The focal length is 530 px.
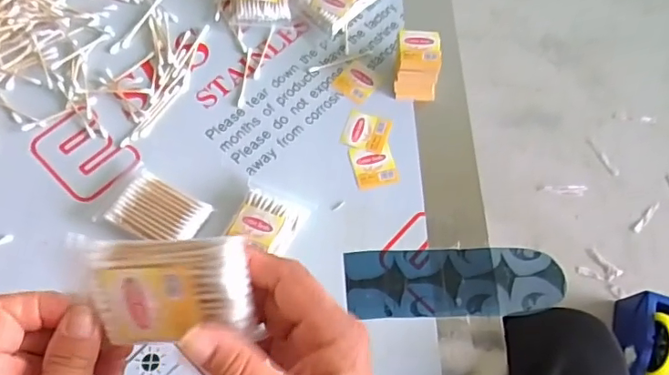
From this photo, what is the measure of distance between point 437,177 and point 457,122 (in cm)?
6.0

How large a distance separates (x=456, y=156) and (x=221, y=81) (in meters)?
0.249

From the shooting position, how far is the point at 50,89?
0.524m

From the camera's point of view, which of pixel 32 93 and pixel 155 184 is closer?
pixel 155 184

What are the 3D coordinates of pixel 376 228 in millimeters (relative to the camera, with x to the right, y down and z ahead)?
(39, 37, 483)

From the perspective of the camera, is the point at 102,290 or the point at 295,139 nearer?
the point at 102,290

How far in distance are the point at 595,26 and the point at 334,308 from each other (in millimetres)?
1153

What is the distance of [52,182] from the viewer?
487 millimetres

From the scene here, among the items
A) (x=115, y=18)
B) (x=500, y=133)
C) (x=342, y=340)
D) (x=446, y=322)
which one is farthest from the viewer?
(x=500, y=133)

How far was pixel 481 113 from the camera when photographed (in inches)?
42.81

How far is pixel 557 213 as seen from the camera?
988 mm

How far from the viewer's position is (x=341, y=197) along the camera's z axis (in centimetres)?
49.2

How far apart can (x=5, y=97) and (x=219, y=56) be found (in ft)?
0.692

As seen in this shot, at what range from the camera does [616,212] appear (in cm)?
100.3

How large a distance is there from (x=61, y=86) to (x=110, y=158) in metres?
0.097

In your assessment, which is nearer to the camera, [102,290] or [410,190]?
[102,290]

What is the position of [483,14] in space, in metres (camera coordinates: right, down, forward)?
(0.325, -0.378, 1.151)

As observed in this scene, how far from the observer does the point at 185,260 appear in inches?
9.50

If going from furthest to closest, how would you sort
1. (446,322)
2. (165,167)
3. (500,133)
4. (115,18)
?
1. (500,133)
2. (115,18)
3. (165,167)
4. (446,322)

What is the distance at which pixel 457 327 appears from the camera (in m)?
0.450

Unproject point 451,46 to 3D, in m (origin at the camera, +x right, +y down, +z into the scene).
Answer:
(0.126, -0.151, 0.566)

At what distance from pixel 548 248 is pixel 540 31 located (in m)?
0.485

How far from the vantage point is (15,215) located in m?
0.471
